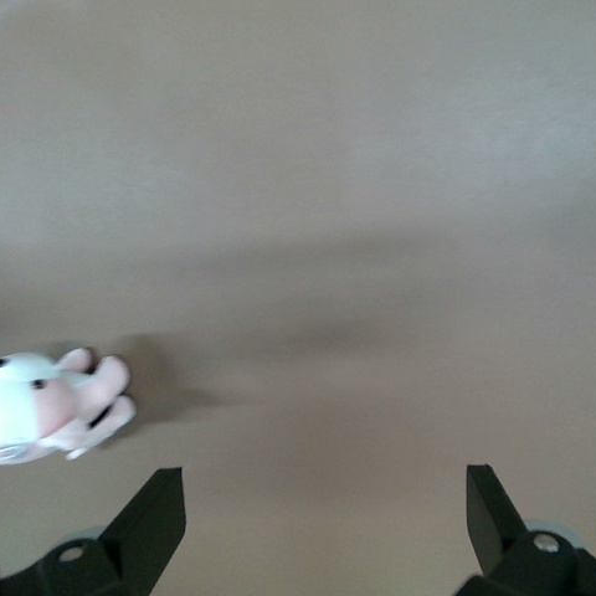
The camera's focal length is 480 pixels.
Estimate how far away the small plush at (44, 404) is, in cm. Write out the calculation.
True size ≈ 10.1 cm
Edge pixels: (41, 355), (48, 453)
Apparent size = √((48 − 41)² + (453 − 355)²) = 98 px
Distance = focal length × true size / apparent size = 480 × 10.1 / 98 = 49.5 cm
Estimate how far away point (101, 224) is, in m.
0.569
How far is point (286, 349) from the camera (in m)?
0.567
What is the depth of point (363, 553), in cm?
61.5
